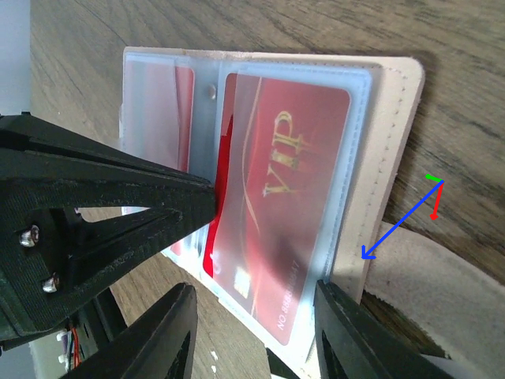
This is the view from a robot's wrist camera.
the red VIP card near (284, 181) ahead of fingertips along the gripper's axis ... 2cm.
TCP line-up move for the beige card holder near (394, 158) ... Right 3cm and up 5cm.
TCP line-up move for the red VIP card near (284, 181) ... Right 1cm and up 3cm.
